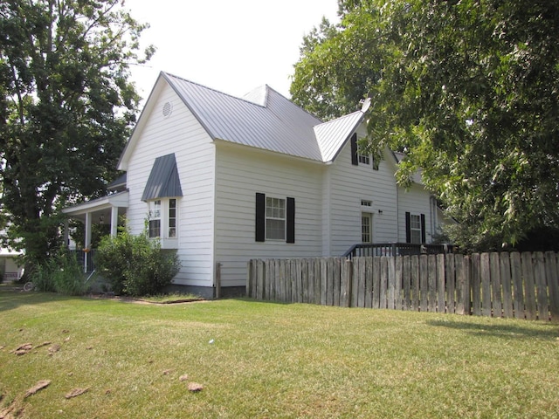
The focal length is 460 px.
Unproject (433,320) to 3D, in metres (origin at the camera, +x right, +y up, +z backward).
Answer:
(2.73, -1.97, -8.07)

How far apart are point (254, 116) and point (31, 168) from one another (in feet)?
41.8

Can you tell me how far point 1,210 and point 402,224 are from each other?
24850 millimetres

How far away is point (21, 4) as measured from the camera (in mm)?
22188

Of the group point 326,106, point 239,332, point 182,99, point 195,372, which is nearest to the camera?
point 195,372

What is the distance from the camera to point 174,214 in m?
15.1

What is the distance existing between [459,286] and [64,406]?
7142mm

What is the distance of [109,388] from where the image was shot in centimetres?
504

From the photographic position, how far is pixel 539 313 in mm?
7953

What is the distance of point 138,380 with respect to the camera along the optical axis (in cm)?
509

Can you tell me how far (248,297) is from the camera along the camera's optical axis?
1334 cm

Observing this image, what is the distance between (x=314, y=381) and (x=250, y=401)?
2.21 ft

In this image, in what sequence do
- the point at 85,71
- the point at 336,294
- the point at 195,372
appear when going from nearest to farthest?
the point at 195,372
the point at 336,294
the point at 85,71

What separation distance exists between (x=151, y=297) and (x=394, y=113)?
28.8 feet

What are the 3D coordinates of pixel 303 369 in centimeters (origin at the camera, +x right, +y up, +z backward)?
(25, -170, -483)

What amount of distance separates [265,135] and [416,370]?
11483 millimetres

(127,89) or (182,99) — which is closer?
(182,99)

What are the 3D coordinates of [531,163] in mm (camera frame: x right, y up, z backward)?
(3401, 619, -6152)

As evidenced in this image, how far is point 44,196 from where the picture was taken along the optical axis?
77.4 ft

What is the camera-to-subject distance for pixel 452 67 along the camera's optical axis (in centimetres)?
677

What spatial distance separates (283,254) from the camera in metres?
15.4

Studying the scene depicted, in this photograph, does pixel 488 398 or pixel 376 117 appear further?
pixel 376 117

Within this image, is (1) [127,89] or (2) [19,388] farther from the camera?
(1) [127,89]
